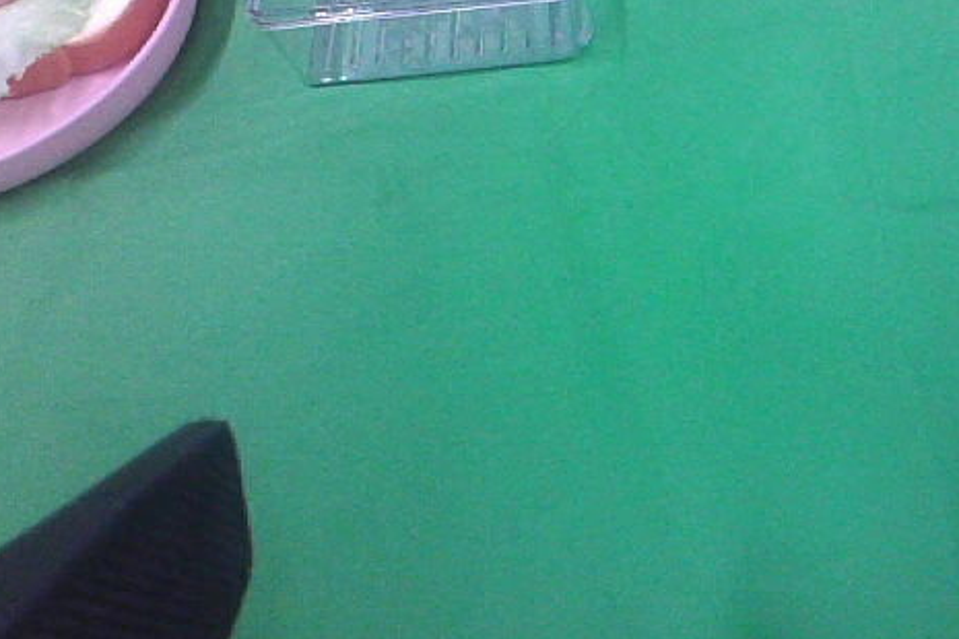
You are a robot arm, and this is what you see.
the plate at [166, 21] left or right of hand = left
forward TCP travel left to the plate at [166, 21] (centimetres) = 33.4
